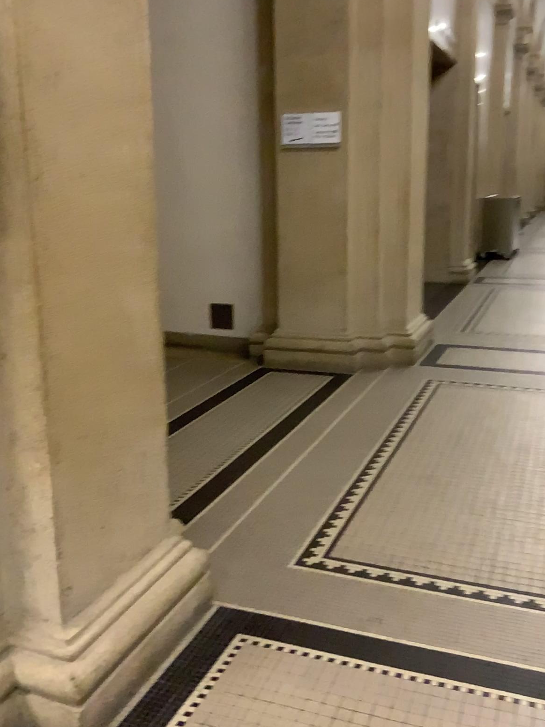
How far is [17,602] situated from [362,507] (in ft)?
5.25

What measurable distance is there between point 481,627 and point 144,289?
4.78ft

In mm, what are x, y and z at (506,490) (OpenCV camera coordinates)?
(1036, 561, 3321)

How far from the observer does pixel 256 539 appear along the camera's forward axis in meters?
2.93

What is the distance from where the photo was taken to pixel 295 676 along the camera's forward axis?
7.03ft

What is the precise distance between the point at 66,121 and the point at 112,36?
0.99 feet

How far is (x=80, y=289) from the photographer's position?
1862mm

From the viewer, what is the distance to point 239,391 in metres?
5.01

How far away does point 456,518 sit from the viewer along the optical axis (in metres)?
3.07

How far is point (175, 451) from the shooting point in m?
3.91

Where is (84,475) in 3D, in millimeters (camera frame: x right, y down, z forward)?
(-481, 288, 1948)

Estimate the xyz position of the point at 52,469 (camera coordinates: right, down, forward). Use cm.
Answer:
(-53, 26, 185)

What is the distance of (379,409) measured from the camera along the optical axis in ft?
14.8

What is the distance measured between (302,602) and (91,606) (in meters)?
0.76

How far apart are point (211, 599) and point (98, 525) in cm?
65

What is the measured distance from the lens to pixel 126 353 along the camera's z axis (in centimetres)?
209

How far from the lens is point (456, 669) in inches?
84.6
